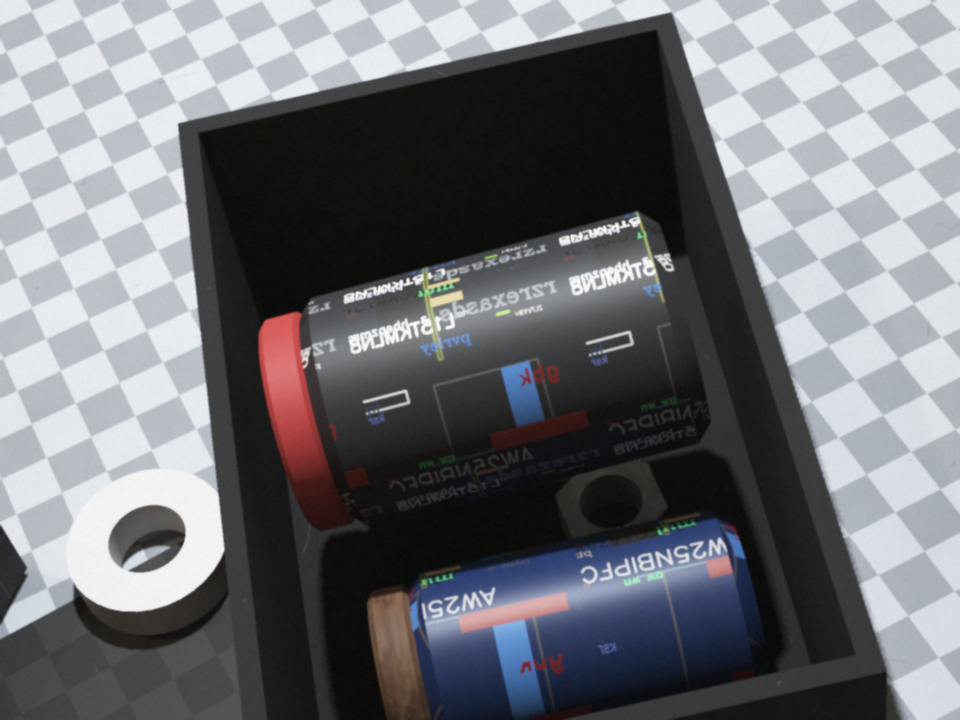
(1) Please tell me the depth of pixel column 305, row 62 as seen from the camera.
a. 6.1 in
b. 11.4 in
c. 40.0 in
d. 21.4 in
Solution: c.
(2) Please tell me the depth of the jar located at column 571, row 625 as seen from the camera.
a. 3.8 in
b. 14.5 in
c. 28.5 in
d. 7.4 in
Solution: c.
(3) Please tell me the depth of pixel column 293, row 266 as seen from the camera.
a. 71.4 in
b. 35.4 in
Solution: b.
